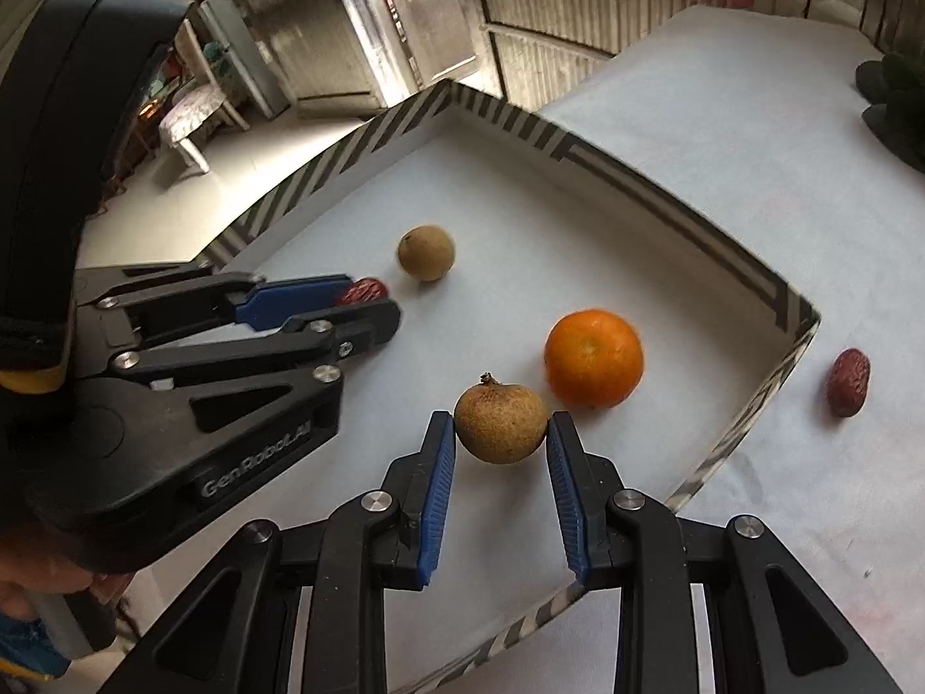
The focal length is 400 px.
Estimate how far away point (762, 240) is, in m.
0.15
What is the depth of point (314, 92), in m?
1.79
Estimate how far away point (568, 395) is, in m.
0.12
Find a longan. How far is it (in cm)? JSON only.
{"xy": [500, 425], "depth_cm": 11.0}
